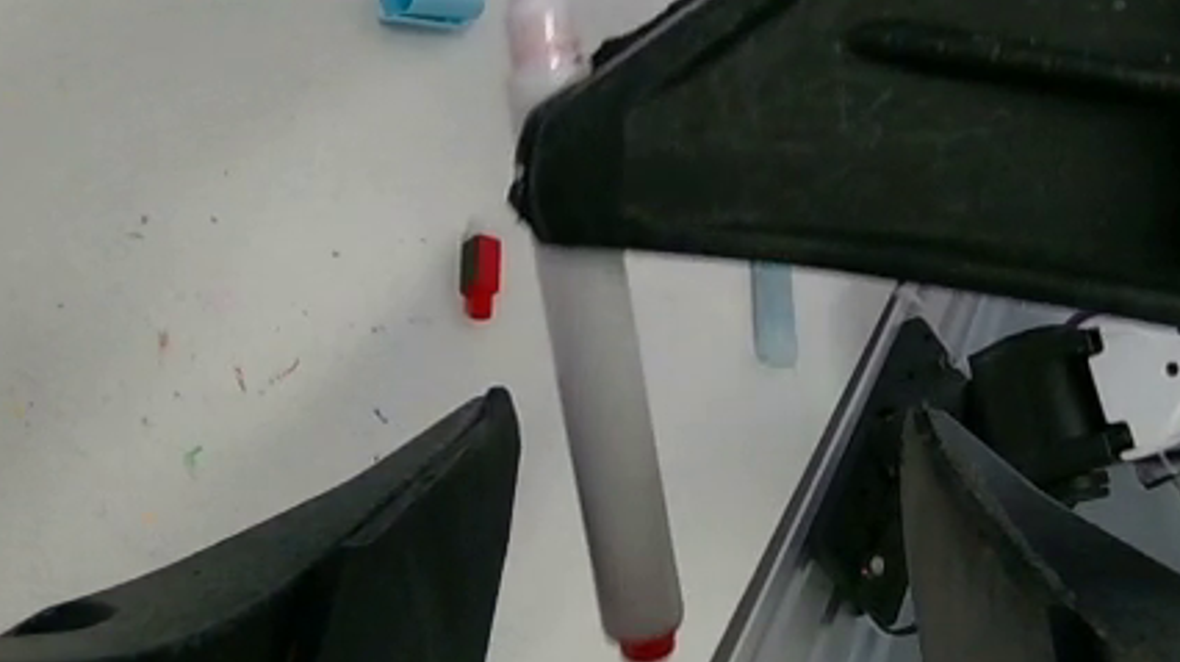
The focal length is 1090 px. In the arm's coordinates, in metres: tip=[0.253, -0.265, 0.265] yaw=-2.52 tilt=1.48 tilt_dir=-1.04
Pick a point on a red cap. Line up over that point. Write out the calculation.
Red cap: at (655, 649)
Spot straight below the gripper: (709, 426)
Gap right in the picture ≈ -0.008 m
Gap up in the picture ≈ -0.031 m
Picture right, in the arm's axes = (cos(yaw), sin(yaw)) = (cos(-2.52), sin(-2.52)) = (-0.813, -0.582)
Picture up, in the arm's axes = (-sin(yaw), cos(yaw)) = (0.582, -0.813)
Move = gap right × picture right + gap up × picture up = -0.008 × (-0.813, -0.582) + (-0.031) × (0.582, -0.813) = (-0.012, 0.030) m
Target = tip + move = (0.253, -0.265) + (-0.012, 0.030) = (0.241, -0.235) m
Distance to move = √((-0.012)² + 0.030²) = 0.032 m
Already lined up (within 0.02 m)? 0.032 ≥ 0.02, so no
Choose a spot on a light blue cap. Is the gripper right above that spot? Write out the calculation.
Light blue cap: at (414, 1)
Spot straight below the gripper: (709, 426)
Gap right in the picture ≈ 0.032 m, ignoring height (the point only appears left of the landing spot because of the viewpoint)
Gap up in the picture ≈ 0.276 m
Picture right, in the arm's axes = (cos(yaw), sin(yaw)) = (cos(-2.52), sin(-2.52)) = (-0.813, -0.582)
Picture up, in the arm's axes = (-sin(yaw), cos(yaw)) = (0.582, -0.813)
Move = gap right × picture right + gap up × picture up = 0.032 × (-0.813, -0.582) + 0.276 × (0.582, -0.813) = (0.135, -0.243) m
Target = tip + move = (0.253, -0.265) + (0.135, -0.243) = (0.388, -0.508) m
Distance to move = √(0.135² + (-0.243)²) = 0.278 m
Lined up (within 0.02 m)? 0.278 ≥ 0.02, so no
